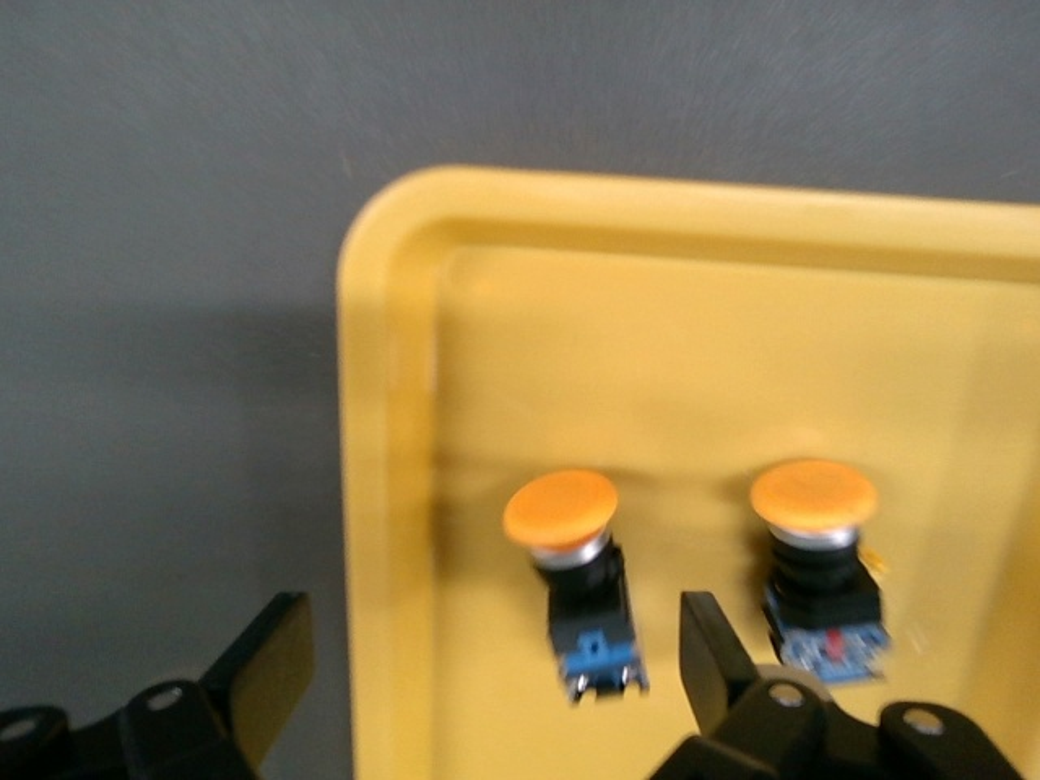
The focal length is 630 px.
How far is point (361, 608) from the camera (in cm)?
22.8
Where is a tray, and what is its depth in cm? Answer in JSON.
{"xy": [673, 337], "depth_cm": 22.0}
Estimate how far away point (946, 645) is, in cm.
24.7
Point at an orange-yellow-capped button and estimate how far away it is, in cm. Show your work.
Location: (561, 507)
Edges: (504, 510), (613, 510)
Span in pixels = 613 − 504 = 109 px
Actual span ≈ 3.7 cm
Distance from the camera = focal length × actual span / span in pixels = 630 × 3.7 / 109 = 21.4 cm
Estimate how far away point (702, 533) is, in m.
0.242
